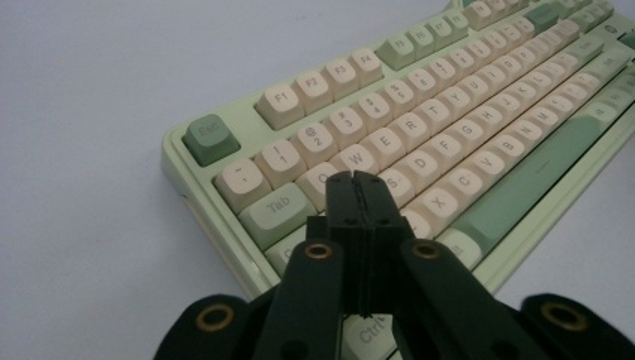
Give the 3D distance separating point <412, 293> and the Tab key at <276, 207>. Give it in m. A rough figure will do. 0.08 meters or so.
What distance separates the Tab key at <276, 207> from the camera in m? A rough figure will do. The depth is 0.13 meters.
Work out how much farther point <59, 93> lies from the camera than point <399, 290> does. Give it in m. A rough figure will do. 0.13 meters farther.
